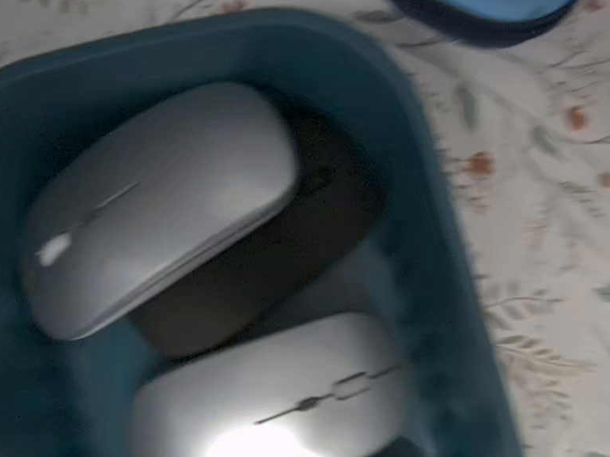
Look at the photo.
**how long is the mouse at column 161, row 195
[A] 4 in
[B] 2 in
[C] 9 in**
A

**Does the mouse at column 161, row 195 measure less than 5 in from side to side?
[A] Yes
[B] No**
A

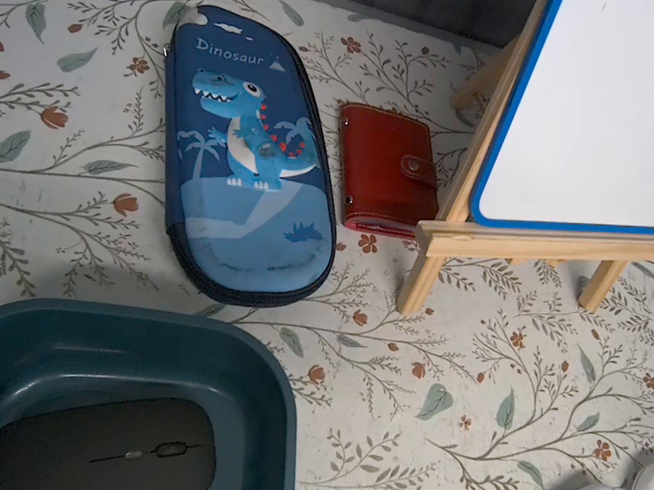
**Does the blue dinosaur case at column 247, row 179 measure less than 2 in from side to side?
[A] Yes
[B] No**
B

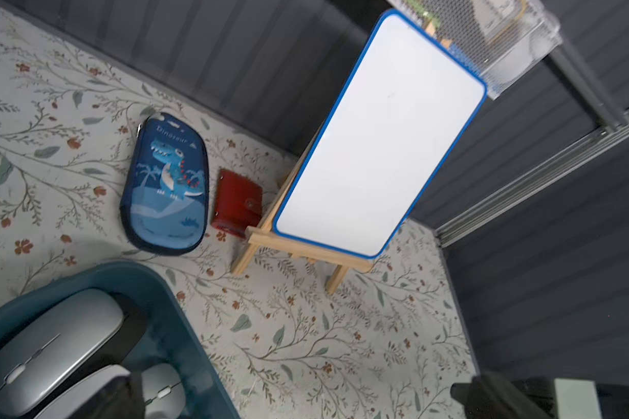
**Does the blue dinosaur-print case at column 166, row 191 measure less than 3 in from side to side?
[A] Yes
[B] No**
B

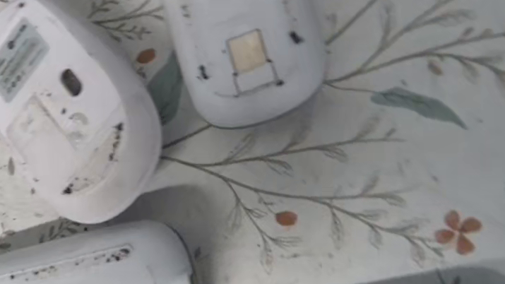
**Does the white mouse at column 65, row 100 measure less than 3 in from side to side?
[A] Yes
[B] No**
A

